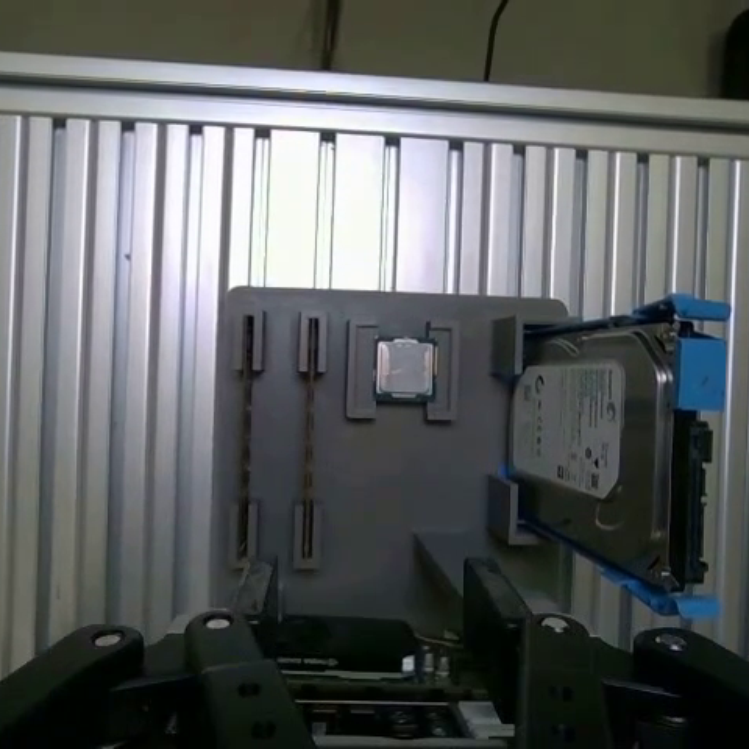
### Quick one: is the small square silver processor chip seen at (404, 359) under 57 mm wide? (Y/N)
Y

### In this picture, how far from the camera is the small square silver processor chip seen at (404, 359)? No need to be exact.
Approximately 0.35 m.

